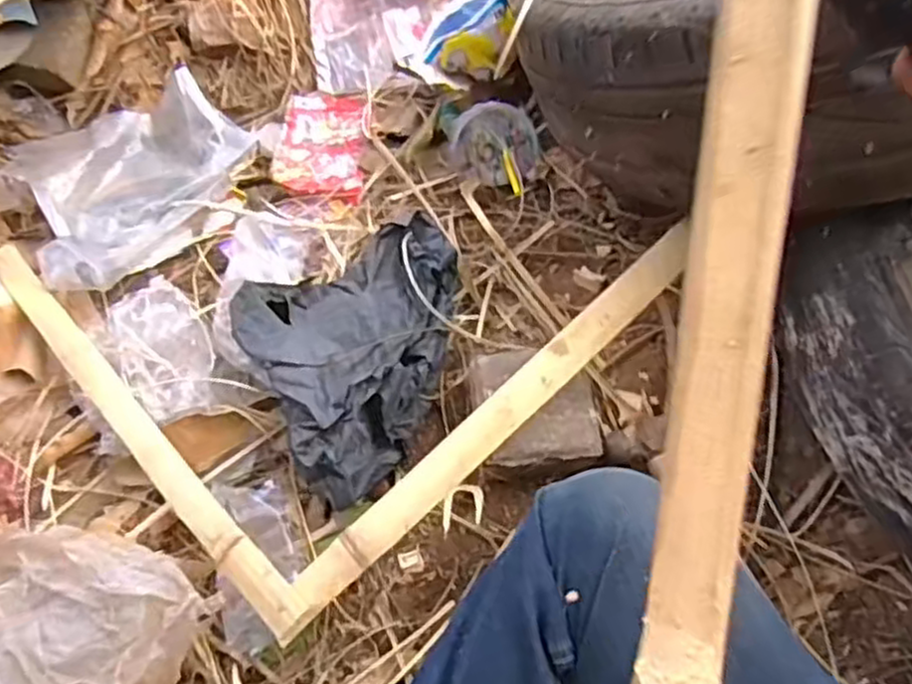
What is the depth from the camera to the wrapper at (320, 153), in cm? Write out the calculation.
Edge pixels: (318, 92), (318, 197)
Actual size across the view: about 12.1 cm
Size in the image = 197 - 92 = 105 px
Focal length: about 760 px
Depth = focal length * actual size / size in the image = 760 * 12.1 / 105 = 87.6 cm
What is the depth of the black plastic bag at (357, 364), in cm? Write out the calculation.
Edge pixels: (246, 283), (354, 508)
Actual size across the view: about 22.4 cm
Size in the image = sqrt((354 - 246)^2 + (508 - 283)^2) = 250 px
Depth = focal length * actual size / size in the image = 760 * 22.4 / 250 = 68.1 cm
